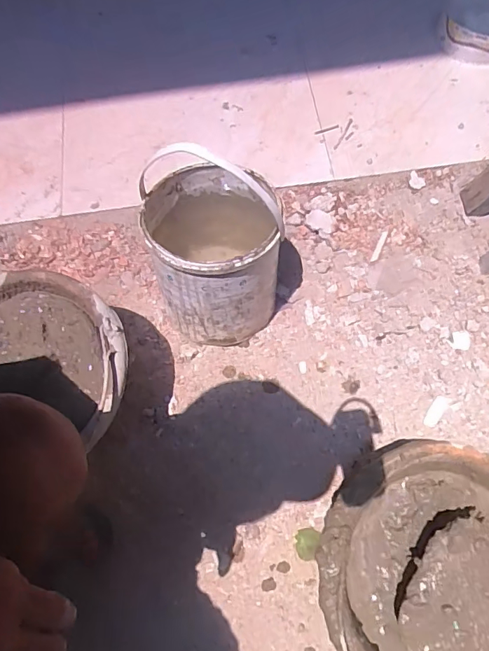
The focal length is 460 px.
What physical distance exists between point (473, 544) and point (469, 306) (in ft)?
1.31

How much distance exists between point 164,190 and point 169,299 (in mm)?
146

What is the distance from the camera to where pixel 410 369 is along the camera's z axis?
667 mm

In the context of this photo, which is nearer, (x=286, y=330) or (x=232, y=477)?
(x=232, y=477)

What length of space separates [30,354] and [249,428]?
0.30m

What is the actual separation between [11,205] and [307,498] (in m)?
0.70

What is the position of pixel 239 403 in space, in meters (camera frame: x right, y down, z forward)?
(-0.006, 0.109, 0.642)

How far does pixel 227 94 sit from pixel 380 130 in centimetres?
29.0

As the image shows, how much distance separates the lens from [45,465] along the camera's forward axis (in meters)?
0.30

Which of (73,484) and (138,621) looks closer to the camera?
(73,484)

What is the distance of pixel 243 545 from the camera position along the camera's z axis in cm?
58.2

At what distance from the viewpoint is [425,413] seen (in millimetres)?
635

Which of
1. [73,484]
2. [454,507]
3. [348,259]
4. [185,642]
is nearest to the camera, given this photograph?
[73,484]

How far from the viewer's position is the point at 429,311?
2.315ft

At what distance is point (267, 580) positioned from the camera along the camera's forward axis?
57.1cm

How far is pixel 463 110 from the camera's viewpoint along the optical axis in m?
0.85

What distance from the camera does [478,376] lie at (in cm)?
65.9

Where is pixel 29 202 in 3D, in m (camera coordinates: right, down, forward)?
(-0.382, -0.219, 0.816)

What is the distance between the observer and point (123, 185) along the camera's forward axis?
78.5 centimetres

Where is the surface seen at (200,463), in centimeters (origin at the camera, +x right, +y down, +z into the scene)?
(-6.1, 18.8, 62.6)

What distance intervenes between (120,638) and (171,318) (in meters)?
0.41

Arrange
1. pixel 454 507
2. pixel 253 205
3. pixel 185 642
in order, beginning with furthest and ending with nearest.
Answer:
pixel 253 205 → pixel 185 642 → pixel 454 507

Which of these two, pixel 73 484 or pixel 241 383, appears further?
pixel 241 383
